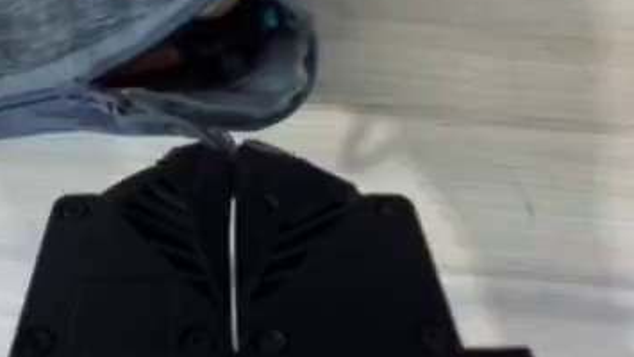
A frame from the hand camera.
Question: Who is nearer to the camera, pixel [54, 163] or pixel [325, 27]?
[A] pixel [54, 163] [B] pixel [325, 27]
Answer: B

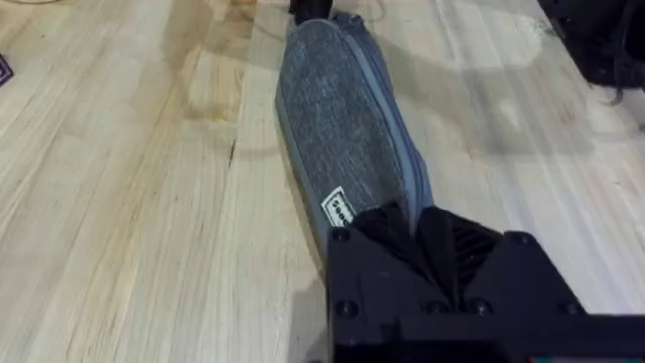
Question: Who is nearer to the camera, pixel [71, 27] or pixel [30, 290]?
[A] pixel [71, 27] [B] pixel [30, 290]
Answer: B

